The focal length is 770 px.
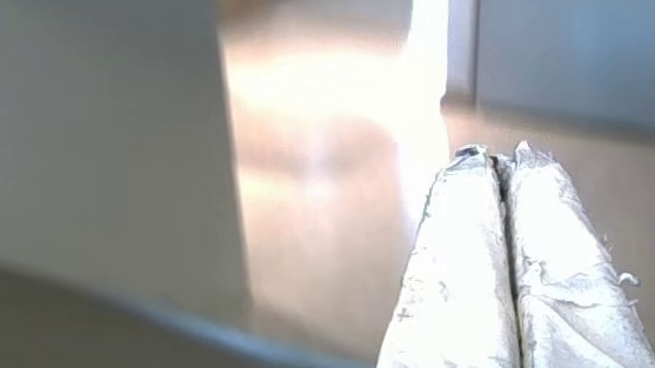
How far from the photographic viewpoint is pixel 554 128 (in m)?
2.273

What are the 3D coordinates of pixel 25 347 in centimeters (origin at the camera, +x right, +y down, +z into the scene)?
(-18.6, 10.3, 49.9)

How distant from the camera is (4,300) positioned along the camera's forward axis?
21.65 inches

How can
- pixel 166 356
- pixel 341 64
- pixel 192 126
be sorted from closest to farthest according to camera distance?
1. pixel 166 356
2. pixel 192 126
3. pixel 341 64

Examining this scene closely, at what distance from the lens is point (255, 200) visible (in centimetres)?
201.2

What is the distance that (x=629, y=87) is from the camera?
2132mm

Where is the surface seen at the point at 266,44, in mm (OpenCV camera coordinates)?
(-245, -600, 3358)

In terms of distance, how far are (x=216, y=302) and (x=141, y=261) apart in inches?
10.21

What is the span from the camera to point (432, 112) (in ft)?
8.361

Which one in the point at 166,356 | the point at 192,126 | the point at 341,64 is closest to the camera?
the point at 166,356

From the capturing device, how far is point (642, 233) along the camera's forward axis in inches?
69.47

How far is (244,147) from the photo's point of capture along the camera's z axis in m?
2.344

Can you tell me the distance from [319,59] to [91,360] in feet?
8.895

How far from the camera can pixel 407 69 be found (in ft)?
9.705

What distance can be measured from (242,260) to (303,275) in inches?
7.31

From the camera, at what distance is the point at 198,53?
128.4 centimetres

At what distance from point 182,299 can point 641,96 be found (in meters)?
1.459

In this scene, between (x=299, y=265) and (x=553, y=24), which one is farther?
(x=553, y=24)

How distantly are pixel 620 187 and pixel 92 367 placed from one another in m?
1.785

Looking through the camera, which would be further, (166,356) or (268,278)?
(268,278)

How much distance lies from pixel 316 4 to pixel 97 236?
301.1cm

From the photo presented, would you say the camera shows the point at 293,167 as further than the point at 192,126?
Yes

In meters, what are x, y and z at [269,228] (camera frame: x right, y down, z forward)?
(-0.131, 0.108, 1.876)
